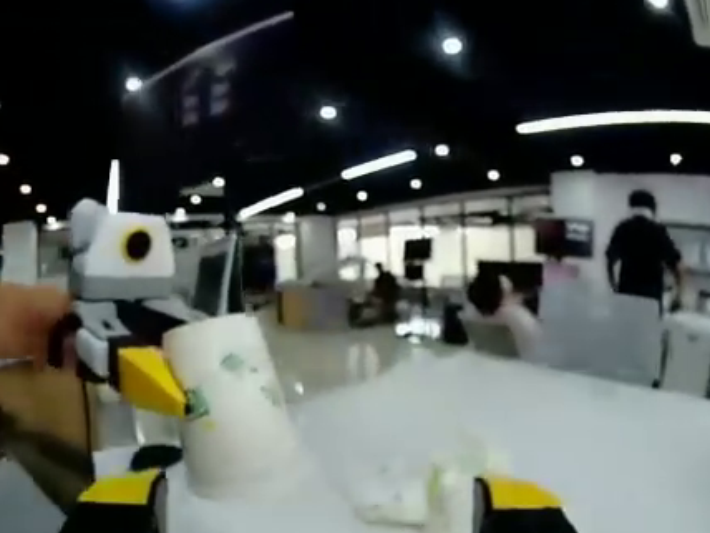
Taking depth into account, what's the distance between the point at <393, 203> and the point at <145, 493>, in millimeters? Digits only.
6058
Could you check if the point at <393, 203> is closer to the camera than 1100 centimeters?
yes
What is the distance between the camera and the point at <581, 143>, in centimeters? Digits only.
386.4
